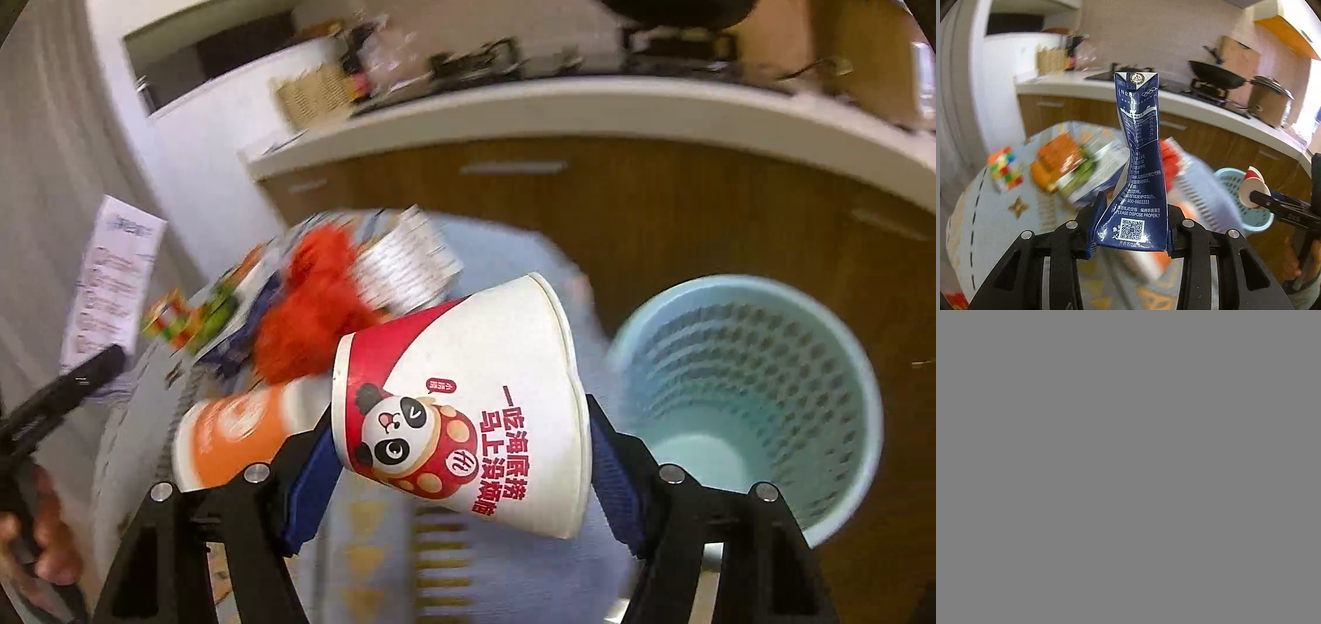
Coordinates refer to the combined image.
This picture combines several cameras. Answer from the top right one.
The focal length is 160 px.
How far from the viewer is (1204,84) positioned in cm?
68.9

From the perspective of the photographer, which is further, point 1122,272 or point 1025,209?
point 1025,209

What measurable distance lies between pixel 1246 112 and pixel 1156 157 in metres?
0.844

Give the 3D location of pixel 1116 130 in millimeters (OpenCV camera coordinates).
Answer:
(-40, -71, 453)

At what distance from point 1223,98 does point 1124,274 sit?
871 mm

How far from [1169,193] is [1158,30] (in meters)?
1.006

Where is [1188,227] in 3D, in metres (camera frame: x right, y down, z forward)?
(0.030, 0.038, 0.072)

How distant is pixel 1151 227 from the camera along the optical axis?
0.080 m

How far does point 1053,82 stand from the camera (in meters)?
0.514

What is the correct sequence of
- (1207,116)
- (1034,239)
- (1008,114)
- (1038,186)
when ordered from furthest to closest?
(1008,114) > (1207,116) > (1038,186) > (1034,239)

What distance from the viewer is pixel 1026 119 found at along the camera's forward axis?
64.2 cm

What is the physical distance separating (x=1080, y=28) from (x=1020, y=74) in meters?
0.621

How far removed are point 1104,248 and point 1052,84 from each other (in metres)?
0.590

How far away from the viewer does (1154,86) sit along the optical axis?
0.114m

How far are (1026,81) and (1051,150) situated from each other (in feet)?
1.741

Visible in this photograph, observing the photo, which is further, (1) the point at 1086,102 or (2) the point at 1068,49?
(2) the point at 1068,49

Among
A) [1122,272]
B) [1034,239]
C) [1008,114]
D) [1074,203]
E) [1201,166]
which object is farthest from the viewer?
[1008,114]

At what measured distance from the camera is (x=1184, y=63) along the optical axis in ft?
2.816

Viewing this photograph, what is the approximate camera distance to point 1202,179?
13.71 inches

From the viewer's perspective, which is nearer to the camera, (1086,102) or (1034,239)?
(1034,239)

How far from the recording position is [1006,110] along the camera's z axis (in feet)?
1.728

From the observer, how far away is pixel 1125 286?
15.0 cm

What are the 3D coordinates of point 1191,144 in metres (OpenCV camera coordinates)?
(0.235, -0.038, 0.564)
